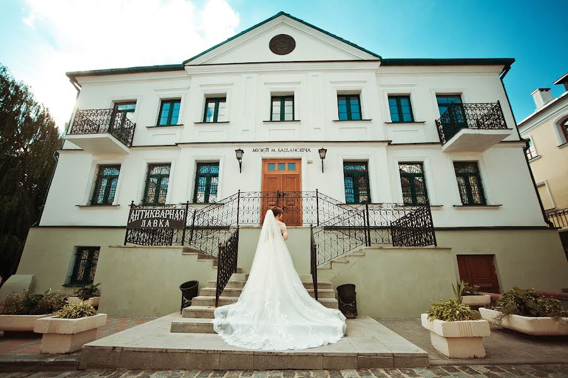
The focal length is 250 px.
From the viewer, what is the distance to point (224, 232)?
915cm

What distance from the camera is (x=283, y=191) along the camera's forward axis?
9.25 meters

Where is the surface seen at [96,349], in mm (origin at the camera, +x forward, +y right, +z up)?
(3727, -2787, -2392)

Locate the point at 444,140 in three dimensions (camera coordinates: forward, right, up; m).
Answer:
(10.42, 6.69, 2.04)

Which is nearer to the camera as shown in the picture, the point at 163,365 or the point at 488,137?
the point at 163,365

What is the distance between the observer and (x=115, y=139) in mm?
10422

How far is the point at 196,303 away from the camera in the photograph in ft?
17.9

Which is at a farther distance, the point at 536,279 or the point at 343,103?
the point at 343,103

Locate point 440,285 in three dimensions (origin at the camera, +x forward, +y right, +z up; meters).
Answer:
(6.63, 4.16, -2.55)

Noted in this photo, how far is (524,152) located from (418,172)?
4.38 meters

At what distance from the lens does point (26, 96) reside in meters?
13.5

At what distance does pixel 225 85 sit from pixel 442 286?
11.5 meters

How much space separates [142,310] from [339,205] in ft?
23.5

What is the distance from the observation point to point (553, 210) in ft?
46.2

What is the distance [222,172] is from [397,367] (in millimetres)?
8657

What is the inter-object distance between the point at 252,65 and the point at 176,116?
441cm

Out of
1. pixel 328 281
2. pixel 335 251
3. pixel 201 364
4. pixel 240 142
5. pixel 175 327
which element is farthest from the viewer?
pixel 240 142

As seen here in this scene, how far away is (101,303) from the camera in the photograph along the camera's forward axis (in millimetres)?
7047

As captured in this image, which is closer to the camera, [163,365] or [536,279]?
[163,365]

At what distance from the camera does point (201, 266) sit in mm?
7129

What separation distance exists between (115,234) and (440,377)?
10948 mm

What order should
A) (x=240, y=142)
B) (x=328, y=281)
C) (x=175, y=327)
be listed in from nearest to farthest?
(x=175, y=327), (x=328, y=281), (x=240, y=142)

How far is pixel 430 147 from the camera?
10.6 meters
